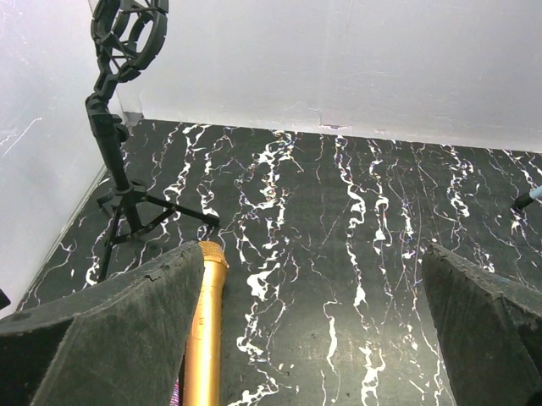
<question>Would you say the claw sits to the right of the gold microphone near (201,376)?</question>
<answer>yes</answer>
<question>Based on the image, should the gripper go left or right to approach the black mic mount near (125,55)?</question>
<answer>left</answer>
<question>Toward the black mic mount near (125,55) in the image: is the gold microphone near (201,376) moved up or down?</question>
<answer>up</answer>
